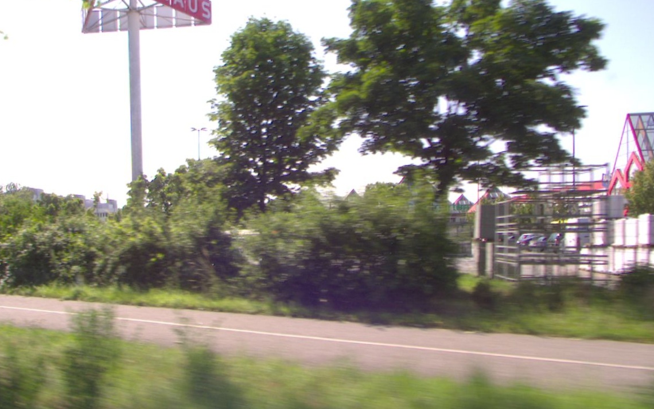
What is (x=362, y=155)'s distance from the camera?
18.5 meters

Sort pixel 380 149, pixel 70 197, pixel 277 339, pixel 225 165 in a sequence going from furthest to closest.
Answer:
pixel 70 197
pixel 225 165
pixel 380 149
pixel 277 339

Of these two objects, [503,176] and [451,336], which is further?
[503,176]

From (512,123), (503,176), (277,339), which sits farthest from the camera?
(503,176)

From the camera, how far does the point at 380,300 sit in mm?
10707

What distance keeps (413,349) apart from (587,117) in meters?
10.9

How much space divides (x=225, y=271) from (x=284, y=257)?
3.16 metres

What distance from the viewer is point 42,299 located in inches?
540

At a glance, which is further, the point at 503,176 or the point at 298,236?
the point at 503,176

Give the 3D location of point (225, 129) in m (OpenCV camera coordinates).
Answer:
(-3.93, -2.78, 21.61)

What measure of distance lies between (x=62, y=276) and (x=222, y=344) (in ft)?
31.0

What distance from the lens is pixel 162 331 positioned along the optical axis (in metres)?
8.80

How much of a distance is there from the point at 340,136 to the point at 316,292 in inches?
199

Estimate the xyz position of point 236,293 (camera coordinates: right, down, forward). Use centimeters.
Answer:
(-208, 196, 1265)

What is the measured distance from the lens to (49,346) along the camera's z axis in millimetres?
6683

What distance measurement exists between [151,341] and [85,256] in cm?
874

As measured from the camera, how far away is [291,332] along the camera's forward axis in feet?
28.9

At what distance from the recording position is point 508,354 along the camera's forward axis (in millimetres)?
7381

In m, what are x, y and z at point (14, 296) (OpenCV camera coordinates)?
(-8.48, 2.39, 14.26)

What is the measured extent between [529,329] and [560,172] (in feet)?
34.1

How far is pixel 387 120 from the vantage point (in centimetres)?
1375

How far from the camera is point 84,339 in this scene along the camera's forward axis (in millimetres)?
6336

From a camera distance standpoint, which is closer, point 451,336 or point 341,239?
point 451,336
